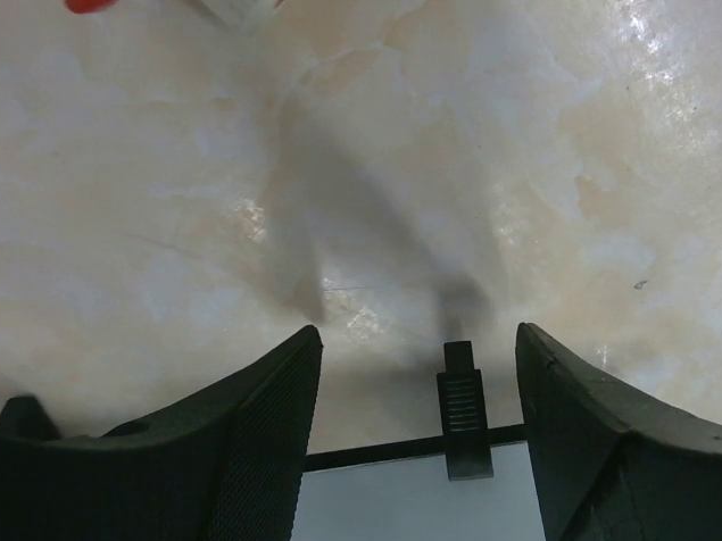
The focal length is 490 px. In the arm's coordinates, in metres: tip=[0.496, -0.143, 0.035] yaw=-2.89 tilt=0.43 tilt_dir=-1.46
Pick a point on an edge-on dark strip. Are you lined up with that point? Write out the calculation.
Edge-on dark strip: at (508, 434)
Going straight down, the gripper lands at: (416, 317)
Offset right in the image ≈ 0.037 m
Offset up in the image ≈ -0.055 m
Image right, in the arm's axes = (cos(yaw), sin(yaw)) = (cos(-2.89), sin(-2.89)) = (-0.969, -0.249)
Image up, in the arm's axes = (-sin(yaw), cos(yaw)) = (0.249, -0.969)
Move = offset right × image right + offset up × image up = 0.037 × (-0.969, -0.249) + (-0.055) × (0.249, -0.969) = (-0.050, 0.044) m
Target = tip + move = (0.496, -0.143) + (-0.050, 0.044) = (0.446, -0.099) m
Length of the move = √((-0.050)² + 0.044²) = 0.067 m
Lined up (within 0.02 m)? 0.067 ≥ 0.02, so no
